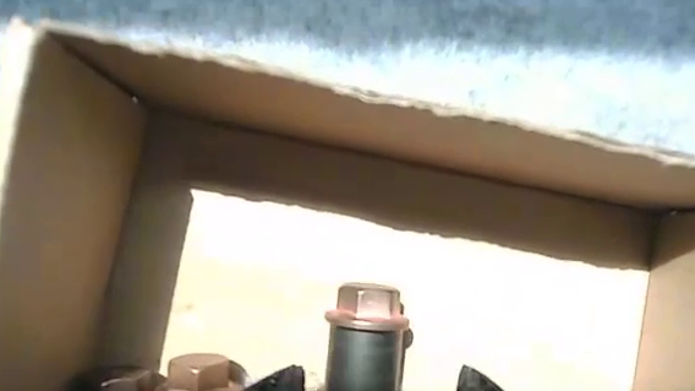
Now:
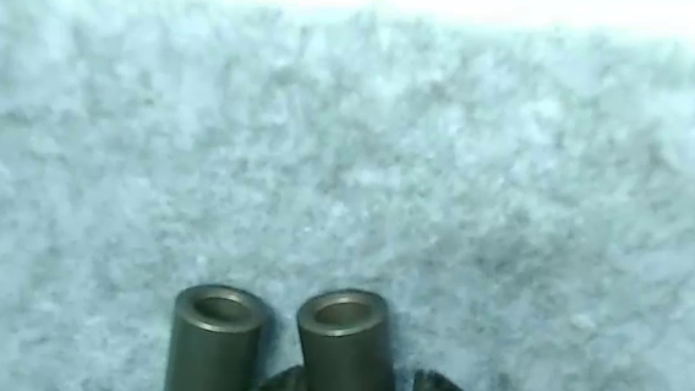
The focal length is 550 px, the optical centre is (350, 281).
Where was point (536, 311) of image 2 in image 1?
out of view
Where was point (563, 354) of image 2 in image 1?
out of view
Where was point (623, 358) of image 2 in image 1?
out of view
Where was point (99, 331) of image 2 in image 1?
out of view
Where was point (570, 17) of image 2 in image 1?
out of view
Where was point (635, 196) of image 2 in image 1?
out of view
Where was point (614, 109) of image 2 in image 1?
out of view
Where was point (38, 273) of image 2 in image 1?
out of view
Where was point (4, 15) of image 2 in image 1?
out of view
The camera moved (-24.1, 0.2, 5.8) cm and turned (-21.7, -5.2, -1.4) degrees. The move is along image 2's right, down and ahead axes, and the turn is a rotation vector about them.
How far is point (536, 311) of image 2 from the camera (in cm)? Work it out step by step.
Match in image 1: out of view, so can't triangulate
Depth by eye ~ 11.2 cm
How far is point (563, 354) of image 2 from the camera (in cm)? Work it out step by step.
Match in image 1: out of view, so can't triangulate
Depth by eye ~ 11.6 cm
